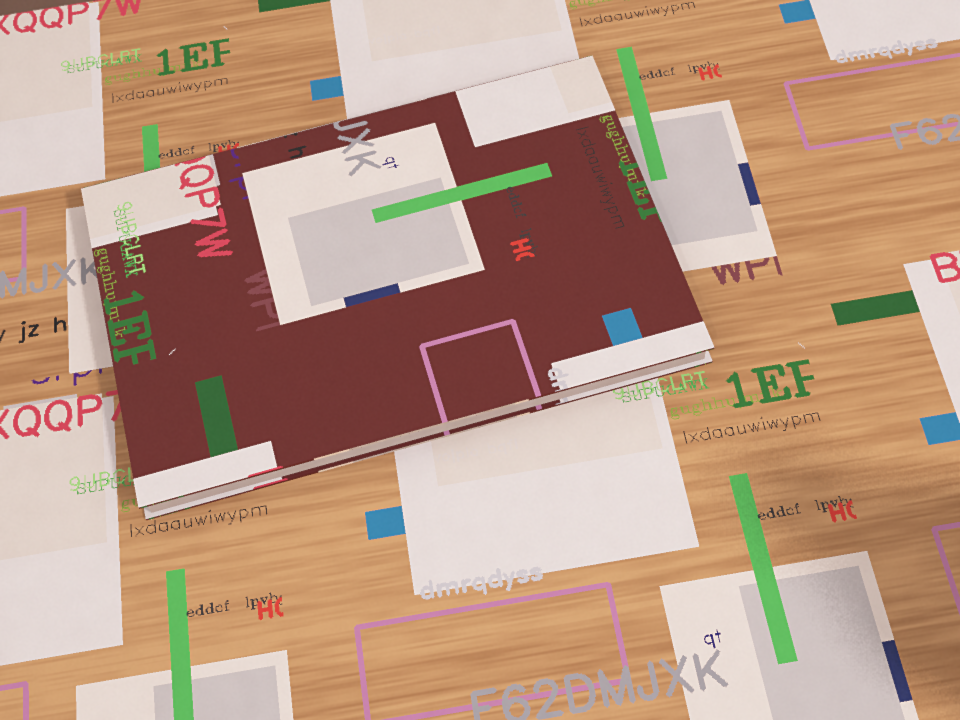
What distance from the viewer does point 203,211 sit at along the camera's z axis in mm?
492

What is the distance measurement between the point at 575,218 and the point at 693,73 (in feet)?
0.26

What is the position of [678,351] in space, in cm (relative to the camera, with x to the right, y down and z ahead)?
(6.0, -0.3, 45.5)

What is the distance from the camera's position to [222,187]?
1.628 ft

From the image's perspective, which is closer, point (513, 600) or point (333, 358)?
point (513, 600)

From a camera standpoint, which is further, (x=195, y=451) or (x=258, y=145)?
(x=258, y=145)

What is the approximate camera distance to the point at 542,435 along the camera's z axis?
45.4 centimetres

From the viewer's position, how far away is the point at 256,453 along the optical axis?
1.466 feet

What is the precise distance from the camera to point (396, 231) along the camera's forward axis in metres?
0.48

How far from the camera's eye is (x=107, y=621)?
434 millimetres

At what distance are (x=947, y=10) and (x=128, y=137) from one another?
28.6cm

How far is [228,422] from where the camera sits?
453mm

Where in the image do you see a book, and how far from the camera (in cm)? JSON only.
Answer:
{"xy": [383, 285], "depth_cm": 47.3}

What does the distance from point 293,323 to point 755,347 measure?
14.2 cm

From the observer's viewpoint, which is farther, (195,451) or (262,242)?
(262,242)

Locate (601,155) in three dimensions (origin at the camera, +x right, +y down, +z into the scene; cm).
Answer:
(3.9, -6.6, 49.3)

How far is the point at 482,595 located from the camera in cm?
43.0

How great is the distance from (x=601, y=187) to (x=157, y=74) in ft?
0.55
